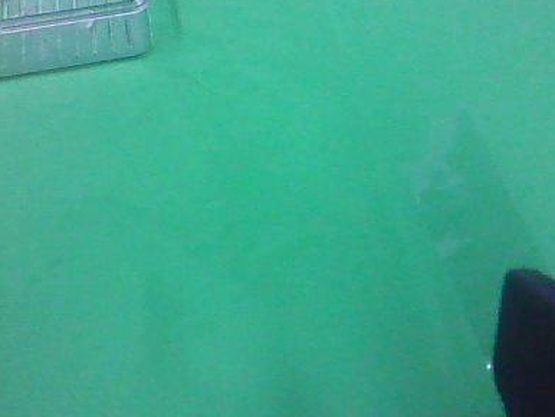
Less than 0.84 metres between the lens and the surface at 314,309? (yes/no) Yes.
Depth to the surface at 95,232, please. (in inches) 14.3 inches.
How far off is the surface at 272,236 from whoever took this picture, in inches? 14.3 inches.
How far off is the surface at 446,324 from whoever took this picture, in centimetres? 34.2 centimetres.
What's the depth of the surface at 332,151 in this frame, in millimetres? 388 millimetres.
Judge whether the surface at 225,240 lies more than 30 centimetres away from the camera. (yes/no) Yes.
